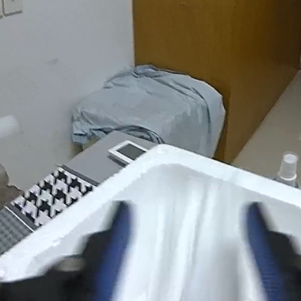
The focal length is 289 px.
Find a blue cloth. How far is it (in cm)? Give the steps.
Location: (150, 100)
Edges: (78, 102), (225, 114)
Size in the image = √((225 − 78)² + (114 − 102)²) = 147 px
Actual size ≈ 71.5 cm
Distance = focal length × actual size ÷ size in the image = 289 × 71.5 ÷ 147 = 140.6 cm
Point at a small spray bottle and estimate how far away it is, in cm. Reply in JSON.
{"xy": [286, 169], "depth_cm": 29.1}
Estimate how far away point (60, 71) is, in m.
1.174
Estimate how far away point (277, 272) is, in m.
0.074
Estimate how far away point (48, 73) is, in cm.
112.1
